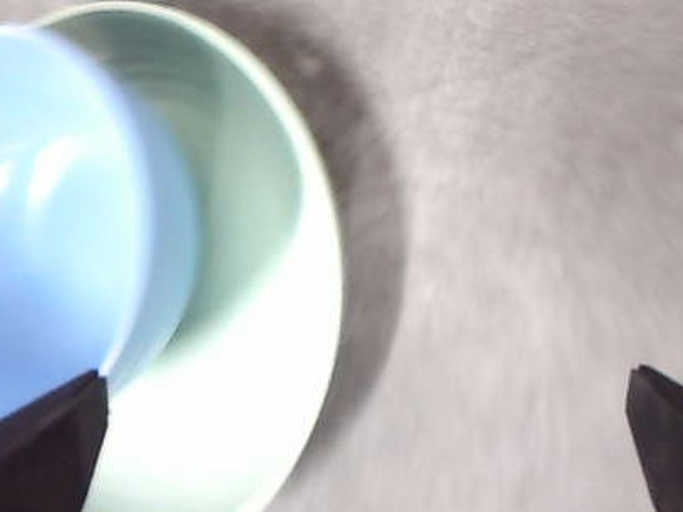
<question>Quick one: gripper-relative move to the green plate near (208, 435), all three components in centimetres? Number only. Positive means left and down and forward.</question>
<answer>+5.6, +9.5, +11.2</answer>
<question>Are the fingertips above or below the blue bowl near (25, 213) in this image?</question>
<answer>below</answer>
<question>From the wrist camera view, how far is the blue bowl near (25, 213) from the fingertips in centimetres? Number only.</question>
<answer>21.5</answer>
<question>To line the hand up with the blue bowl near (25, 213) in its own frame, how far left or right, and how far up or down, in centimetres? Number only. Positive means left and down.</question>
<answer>+13.2, +3.3</answer>
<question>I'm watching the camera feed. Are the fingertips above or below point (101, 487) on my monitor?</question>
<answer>above</answer>
